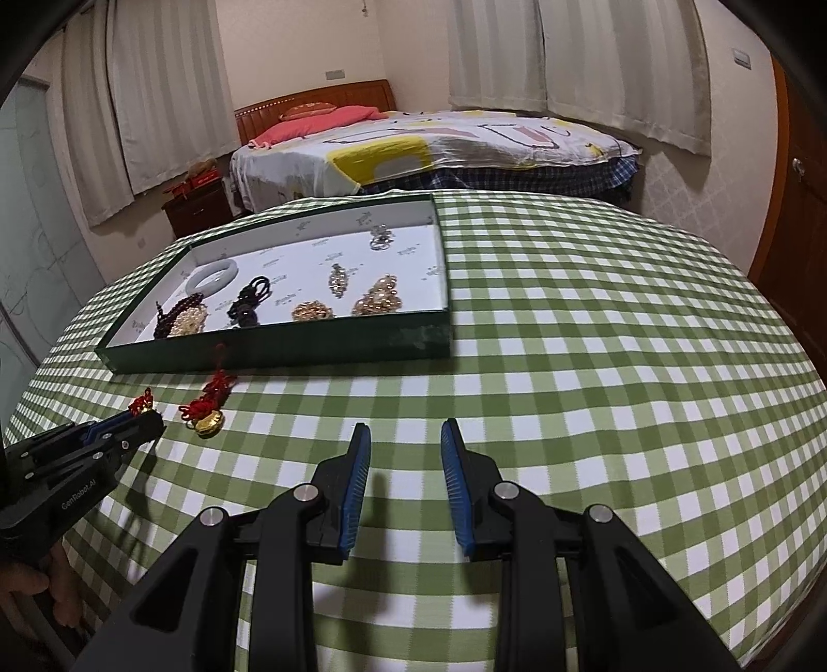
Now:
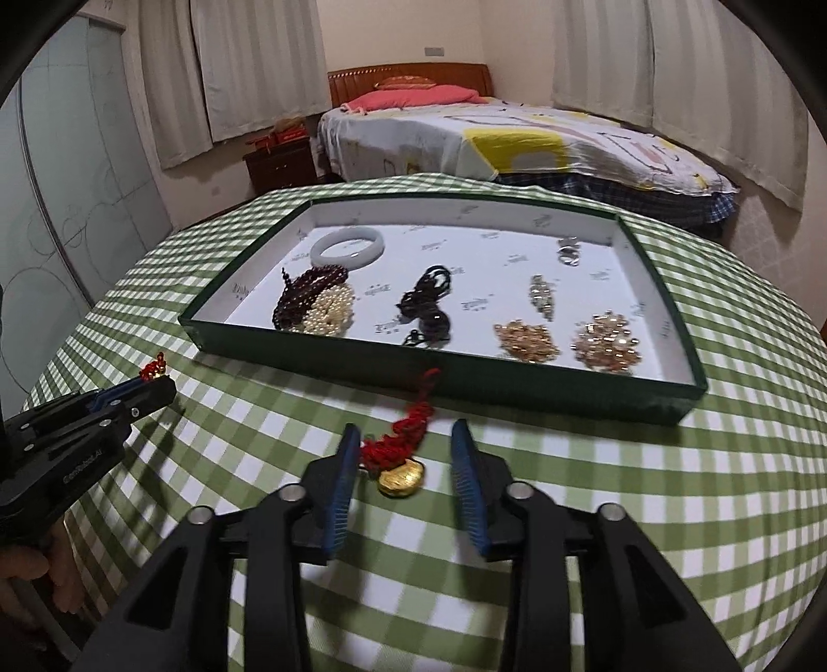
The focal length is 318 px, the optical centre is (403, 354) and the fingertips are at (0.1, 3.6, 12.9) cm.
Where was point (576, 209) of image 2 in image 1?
[391, 200]
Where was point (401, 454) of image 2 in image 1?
[208, 407]
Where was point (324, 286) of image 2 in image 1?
[182, 309]
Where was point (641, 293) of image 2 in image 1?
[437, 255]
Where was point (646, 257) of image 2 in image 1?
[439, 222]
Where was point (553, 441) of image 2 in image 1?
[316, 384]
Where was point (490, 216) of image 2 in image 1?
[321, 226]
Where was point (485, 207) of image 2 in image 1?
[315, 220]
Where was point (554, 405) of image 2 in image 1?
[312, 356]
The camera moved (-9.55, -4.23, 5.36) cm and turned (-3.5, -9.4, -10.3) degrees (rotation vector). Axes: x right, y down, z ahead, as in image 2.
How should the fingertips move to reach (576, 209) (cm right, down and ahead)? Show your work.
Match in image 1: (391, 200)
Lens distortion: too large to triangulate
Depth by eye ≈ 24.6 cm
Right of the camera ≈ 16.4 cm
Down from the camera ≈ -13.8 cm
Offset = (right, down, depth) − fingertips = (16.4, -13.8, 24.6) − (0.1, 3.6, 12.9) = (16.3, -17.4, 11.7) cm
Is that point where the fingertips would close? no
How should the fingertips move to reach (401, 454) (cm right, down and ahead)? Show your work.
Match in image 1: (208, 407)
Lens distortion: too large to triangulate
Depth by eye ≈ 13.6 cm
Right of the camera = (x − centre x) × depth ÷ focal length = (401 − 403) × 13.6 ÷ 318 = -0.1 cm
Down from the camera = (y − centre y) × depth ÷ focal length = (454 − 354) × 13.6 ÷ 318 = 4.3 cm
Offset = (right, down, depth) − fingertips = (-0.1, 4.3, 13.6) − (0.1, 3.6, 12.9) = (-0.2, 0.7, 0.7) cm
Is that point where the fingertips would close? yes
